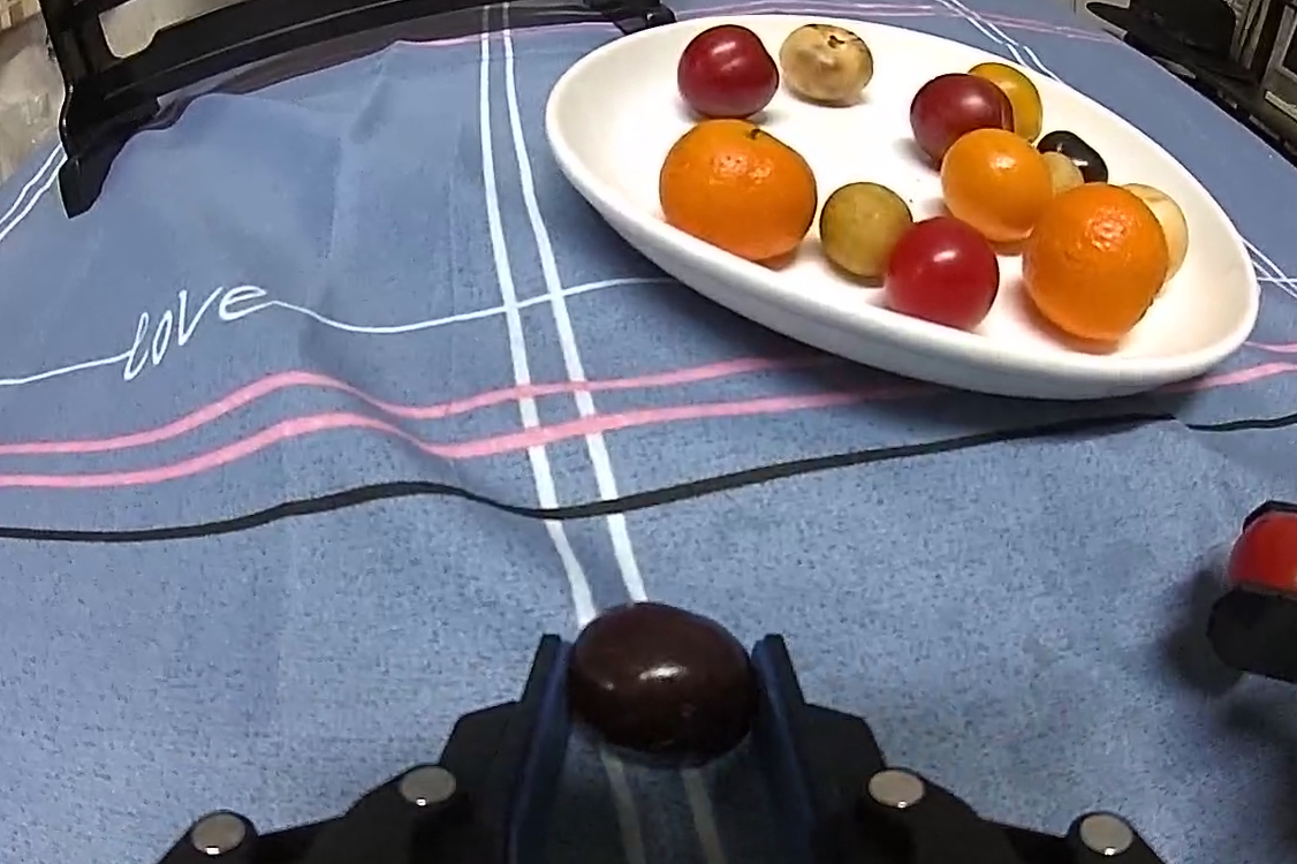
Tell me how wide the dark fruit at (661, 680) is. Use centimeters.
I'd put it at 3.0 centimeters.
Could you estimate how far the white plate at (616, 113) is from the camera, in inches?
Close to 9.2 inches.
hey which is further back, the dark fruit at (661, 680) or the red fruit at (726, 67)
The red fruit.
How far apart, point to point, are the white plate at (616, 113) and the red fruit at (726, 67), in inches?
Around 1.8 inches.
